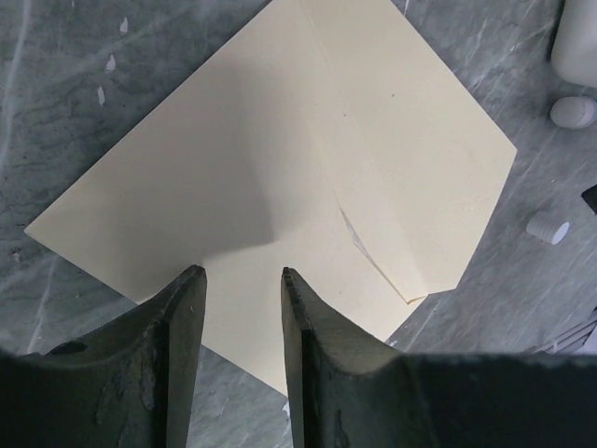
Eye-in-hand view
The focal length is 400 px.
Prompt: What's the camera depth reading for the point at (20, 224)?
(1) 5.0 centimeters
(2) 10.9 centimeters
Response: 2

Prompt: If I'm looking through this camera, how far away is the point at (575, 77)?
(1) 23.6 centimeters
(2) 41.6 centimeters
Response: 1

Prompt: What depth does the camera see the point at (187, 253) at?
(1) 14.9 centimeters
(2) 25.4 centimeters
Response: 1

